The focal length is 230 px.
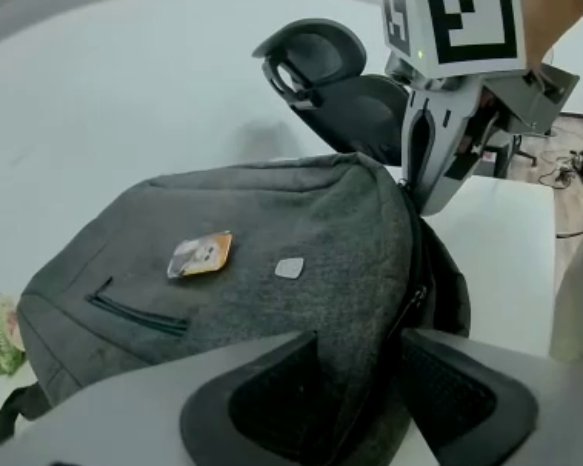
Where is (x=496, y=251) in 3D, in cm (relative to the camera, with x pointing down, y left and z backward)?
(2.0, -17.8, -15.3)

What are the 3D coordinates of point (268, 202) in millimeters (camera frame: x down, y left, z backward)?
(-27, 21, -211)

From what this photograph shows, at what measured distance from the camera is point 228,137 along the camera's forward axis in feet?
2.362

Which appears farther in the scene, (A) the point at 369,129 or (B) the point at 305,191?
(A) the point at 369,129

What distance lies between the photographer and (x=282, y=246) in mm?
164

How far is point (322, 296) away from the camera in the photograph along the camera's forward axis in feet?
0.423

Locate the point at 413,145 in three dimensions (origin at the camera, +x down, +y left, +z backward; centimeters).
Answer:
(-7.6, -10.1, -17.0)

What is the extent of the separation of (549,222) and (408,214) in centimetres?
18.5

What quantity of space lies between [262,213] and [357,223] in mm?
87

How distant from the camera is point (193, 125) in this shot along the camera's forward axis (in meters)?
0.645

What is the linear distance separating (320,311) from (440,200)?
122 millimetres

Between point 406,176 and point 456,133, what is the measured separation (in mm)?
74

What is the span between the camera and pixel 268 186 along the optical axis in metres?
0.226

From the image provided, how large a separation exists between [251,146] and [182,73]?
1.020 feet

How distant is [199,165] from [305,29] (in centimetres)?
47.8

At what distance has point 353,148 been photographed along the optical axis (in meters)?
0.652

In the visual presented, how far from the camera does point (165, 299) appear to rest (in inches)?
6.70

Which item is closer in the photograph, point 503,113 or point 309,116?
point 503,113

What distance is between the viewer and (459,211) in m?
0.209

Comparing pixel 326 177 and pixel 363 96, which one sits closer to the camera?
pixel 326 177

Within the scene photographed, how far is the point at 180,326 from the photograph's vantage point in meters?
0.152

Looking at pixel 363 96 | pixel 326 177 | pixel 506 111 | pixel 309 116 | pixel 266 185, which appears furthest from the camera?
pixel 309 116

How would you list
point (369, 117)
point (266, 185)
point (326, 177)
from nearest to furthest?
point (326, 177), point (266, 185), point (369, 117)
